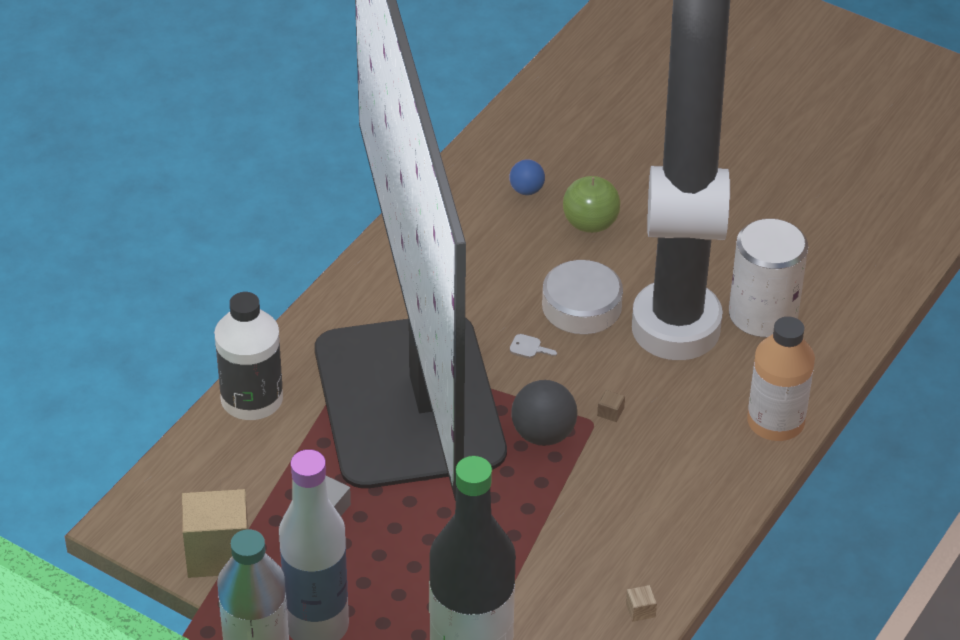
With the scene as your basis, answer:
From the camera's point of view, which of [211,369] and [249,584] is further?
[211,369]

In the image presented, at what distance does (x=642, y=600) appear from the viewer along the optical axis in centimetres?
238.2

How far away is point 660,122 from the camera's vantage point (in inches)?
114.06

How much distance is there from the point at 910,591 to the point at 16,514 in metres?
1.767

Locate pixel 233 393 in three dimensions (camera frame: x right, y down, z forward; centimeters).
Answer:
(-25.0, 7.5, 254.4)

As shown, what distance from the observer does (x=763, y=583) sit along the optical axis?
3.525 m

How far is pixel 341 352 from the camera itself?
262.1 centimetres

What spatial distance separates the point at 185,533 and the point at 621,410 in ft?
1.577

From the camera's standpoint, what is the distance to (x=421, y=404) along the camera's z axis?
2.553m

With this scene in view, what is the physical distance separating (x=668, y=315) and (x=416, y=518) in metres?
0.354

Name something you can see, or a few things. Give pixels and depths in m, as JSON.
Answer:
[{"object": "key", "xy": [528, 347], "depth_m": 2.638}, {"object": "ball", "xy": [527, 177], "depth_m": 2.780}]

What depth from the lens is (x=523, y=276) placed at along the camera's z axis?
107.01 inches

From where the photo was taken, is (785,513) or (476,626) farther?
(785,513)

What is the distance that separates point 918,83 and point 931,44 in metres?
0.076

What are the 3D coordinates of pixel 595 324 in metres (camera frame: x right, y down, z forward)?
(0.122, 0.005, 2.644)

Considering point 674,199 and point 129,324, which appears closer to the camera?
point 674,199

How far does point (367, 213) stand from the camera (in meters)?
4.045

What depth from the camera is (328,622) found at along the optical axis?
7.687 feet
